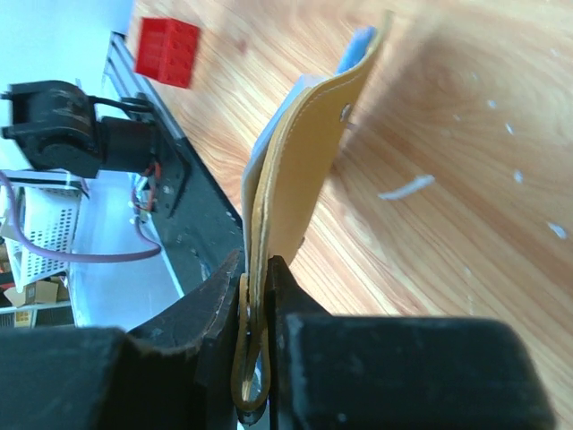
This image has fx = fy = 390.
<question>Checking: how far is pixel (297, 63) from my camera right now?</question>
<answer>Roughly 28cm from the viewpoint.</answer>
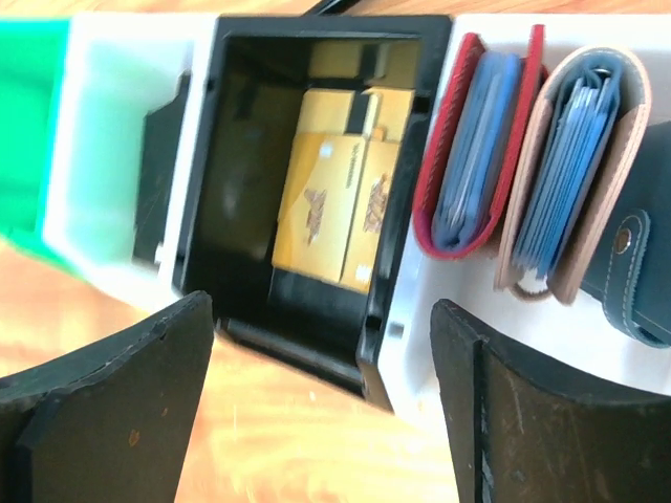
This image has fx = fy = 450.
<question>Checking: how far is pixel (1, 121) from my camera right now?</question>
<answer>Roughly 35cm from the viewpoint.</answer>
